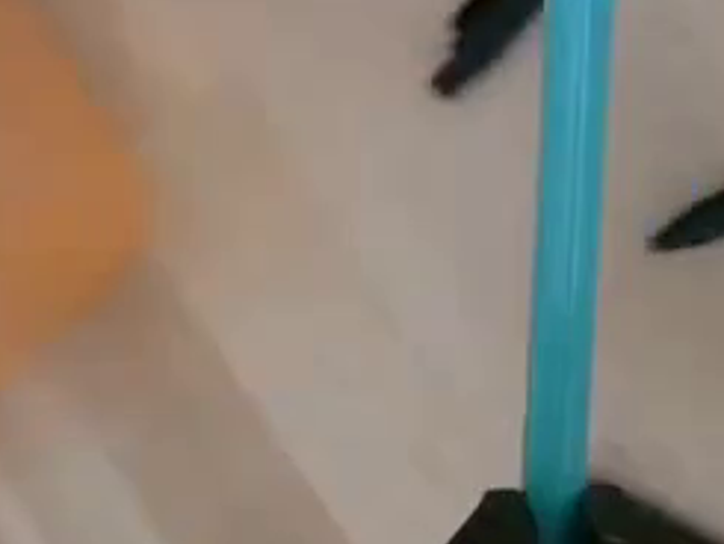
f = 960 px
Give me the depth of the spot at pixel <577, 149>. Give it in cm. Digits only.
9.8

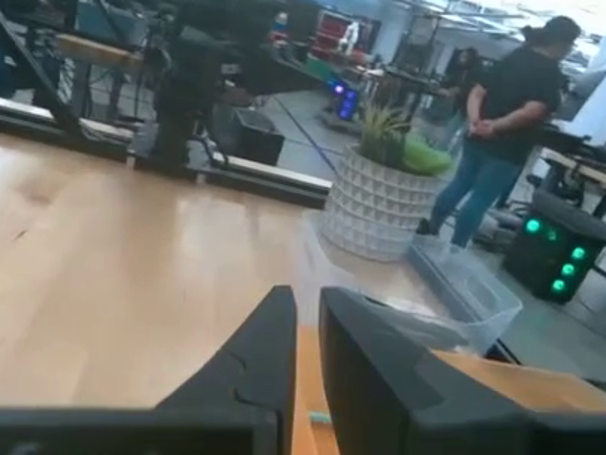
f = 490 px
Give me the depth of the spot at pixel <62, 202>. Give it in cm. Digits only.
52.1

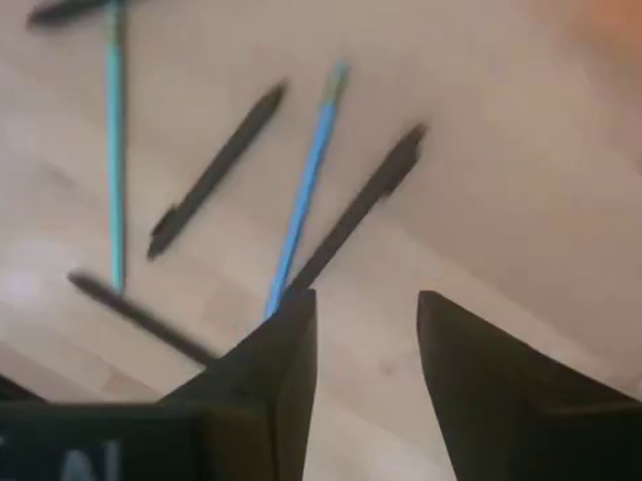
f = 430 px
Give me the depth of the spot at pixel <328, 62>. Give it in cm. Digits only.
21.0

